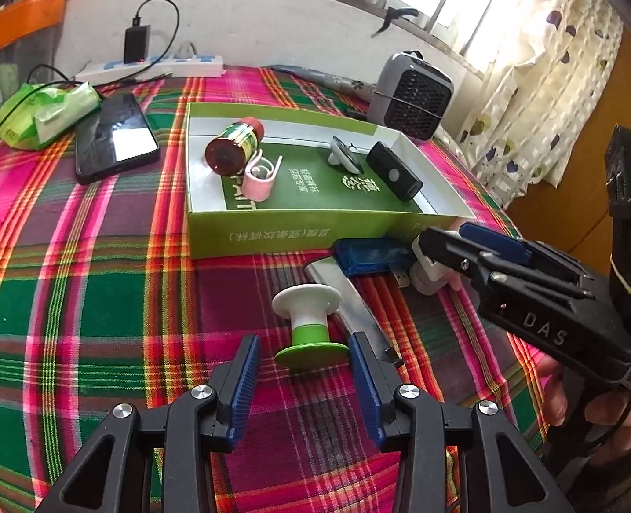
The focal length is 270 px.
the spot at pixel (330, 482) depth from viewpoint (cm): 9.1
3D distance between the spot at pixel (387, 374) and the spot at pixel (209, 420) (cm): 6.2
deeper of the spot at pixel (436, 115) and the spot at pixel (387, 374): spot at pixel (436, 115)
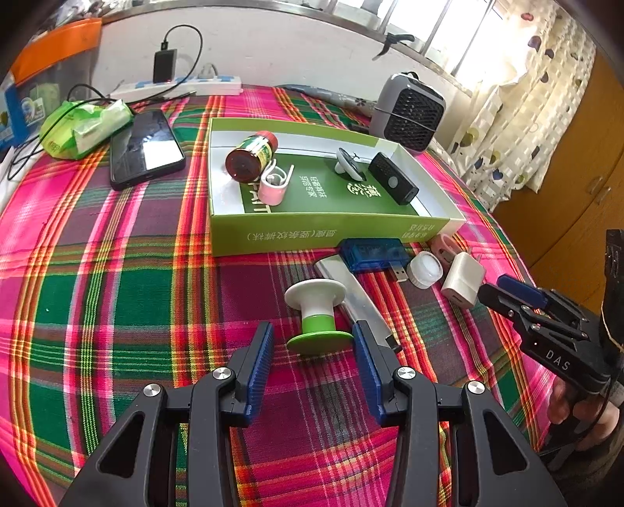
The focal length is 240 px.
the spot at pixel (196, 247) depth from viewpoint (cm): 14.2
3D distance between the spot at pixel (196, 247) and the spot at pixel (366, 258) (cm): 11.3
deeper of the spot at pixel (366, 258) and the spot at pixel (417, 443): spot at pixel (366, 258)
